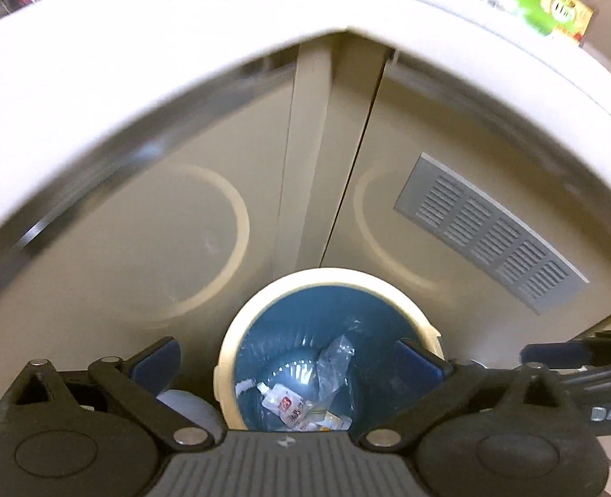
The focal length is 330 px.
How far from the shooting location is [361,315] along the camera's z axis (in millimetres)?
501

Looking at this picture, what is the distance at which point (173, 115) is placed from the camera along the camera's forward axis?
0.162 metres

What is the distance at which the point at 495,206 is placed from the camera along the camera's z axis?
0.926ft

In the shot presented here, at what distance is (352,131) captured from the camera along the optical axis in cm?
33.0

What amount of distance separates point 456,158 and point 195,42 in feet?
0.792

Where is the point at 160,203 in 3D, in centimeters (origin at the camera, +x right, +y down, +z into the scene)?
(-9.3, -3.0, 19.8)

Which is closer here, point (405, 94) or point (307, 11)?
point (307, 11)

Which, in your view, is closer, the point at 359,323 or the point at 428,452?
the point at 428,452

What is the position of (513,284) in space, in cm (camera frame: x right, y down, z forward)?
(23.6, 3.7, 32.1)

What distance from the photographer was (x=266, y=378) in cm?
54.6

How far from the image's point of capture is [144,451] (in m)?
0.050

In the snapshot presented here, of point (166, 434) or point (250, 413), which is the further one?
point (250, 413)

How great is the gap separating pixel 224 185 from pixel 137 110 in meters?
0.125

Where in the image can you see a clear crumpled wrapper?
(334, 358)

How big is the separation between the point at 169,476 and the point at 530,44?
0.330 metres

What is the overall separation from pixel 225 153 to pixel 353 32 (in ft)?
0.486

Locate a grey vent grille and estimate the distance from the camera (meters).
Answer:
(488, 230), 0.305 meters

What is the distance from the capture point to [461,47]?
0.190 meters

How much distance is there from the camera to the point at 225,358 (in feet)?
1.204

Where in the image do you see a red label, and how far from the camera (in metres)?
(282, 403), 0.519 metres
